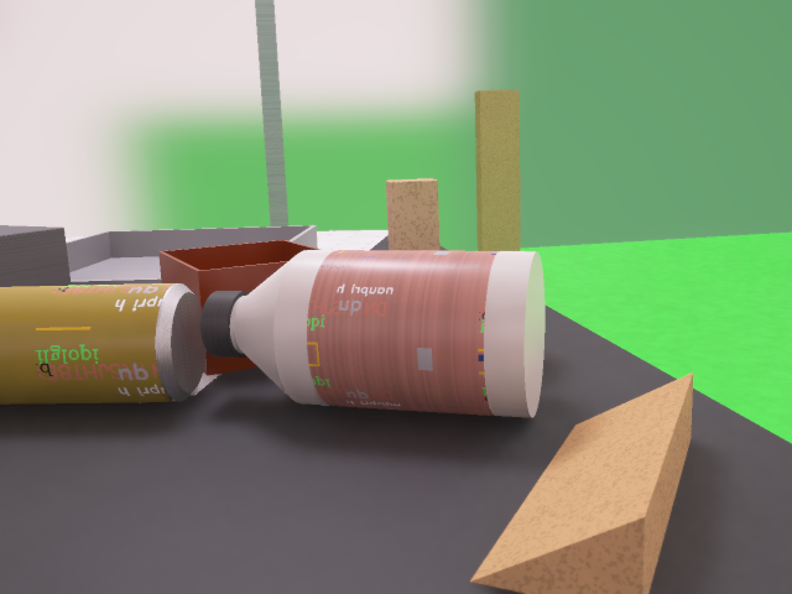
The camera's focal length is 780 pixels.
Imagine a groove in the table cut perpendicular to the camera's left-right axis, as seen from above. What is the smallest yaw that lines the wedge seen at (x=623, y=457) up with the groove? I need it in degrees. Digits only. 26
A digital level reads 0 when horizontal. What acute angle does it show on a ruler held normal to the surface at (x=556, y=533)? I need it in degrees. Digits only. 59
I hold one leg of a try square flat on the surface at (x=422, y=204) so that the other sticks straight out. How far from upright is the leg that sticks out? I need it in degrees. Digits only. 90
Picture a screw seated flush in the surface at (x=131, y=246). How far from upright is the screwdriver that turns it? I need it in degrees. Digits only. 90
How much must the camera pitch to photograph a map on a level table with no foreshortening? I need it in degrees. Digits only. 79
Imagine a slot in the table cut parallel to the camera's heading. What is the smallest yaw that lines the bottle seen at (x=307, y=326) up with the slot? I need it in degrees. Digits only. 72
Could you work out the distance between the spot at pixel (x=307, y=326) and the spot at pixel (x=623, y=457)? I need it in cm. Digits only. 13.3
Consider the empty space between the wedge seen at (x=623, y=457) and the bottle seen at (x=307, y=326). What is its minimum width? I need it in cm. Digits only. 1.7
